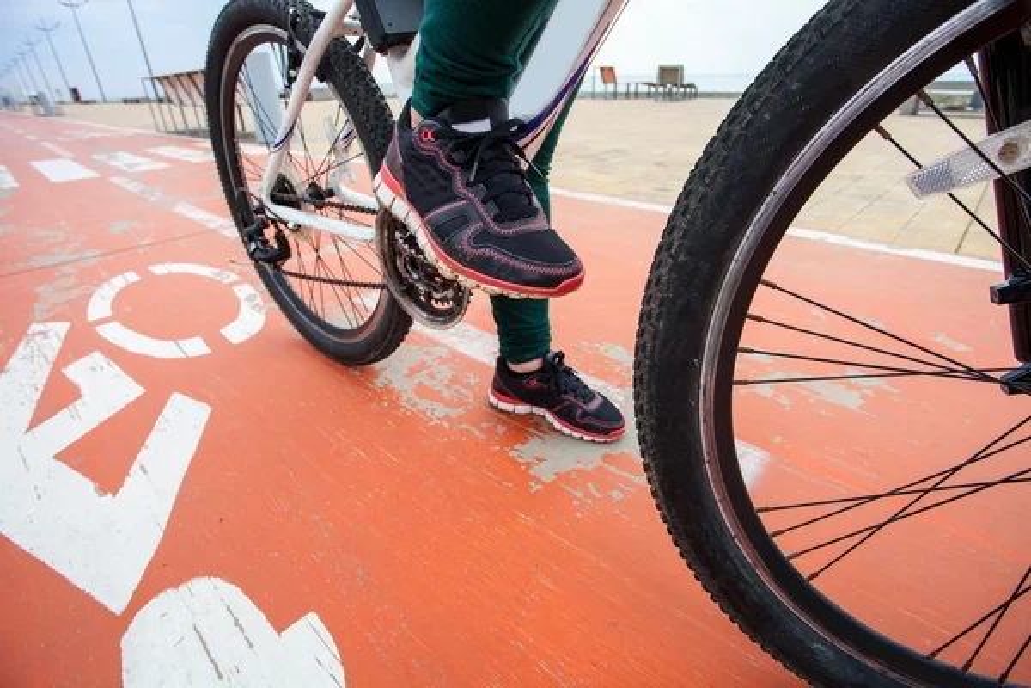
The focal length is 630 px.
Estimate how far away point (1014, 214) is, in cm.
53.1
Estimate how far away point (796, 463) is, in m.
0.84
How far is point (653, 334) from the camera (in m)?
0.52
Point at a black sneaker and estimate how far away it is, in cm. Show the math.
Location: (475, 202)
Edges: (402, 110), (550, 296)
Apparent span = sqrt((550 - 402)**2 + (296 - 110)**2) = 238 px
True span ~ 25.6 cm
Depth = focal length * true span / apparent span = 630 * 25.6 / 238 = 67.8 cm
